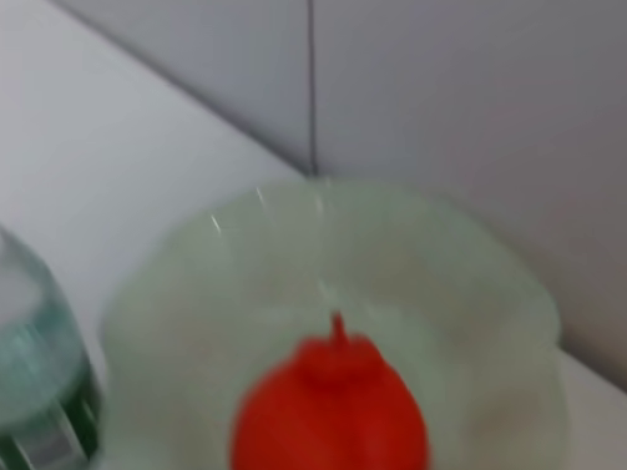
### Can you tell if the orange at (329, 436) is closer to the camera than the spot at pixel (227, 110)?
yes

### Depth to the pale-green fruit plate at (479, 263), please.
That's 39.1 cm.

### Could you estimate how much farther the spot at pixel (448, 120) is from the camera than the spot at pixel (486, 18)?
5.5 cm, approximately.

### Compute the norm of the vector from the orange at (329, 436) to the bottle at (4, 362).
Best guess: 12.8 cm.

